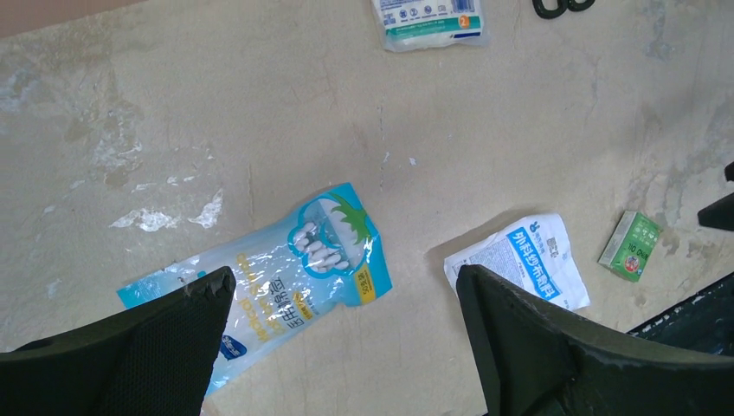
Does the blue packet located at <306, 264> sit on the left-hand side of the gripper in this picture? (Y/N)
Y
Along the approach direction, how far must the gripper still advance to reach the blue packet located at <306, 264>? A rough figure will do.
About 3 in.
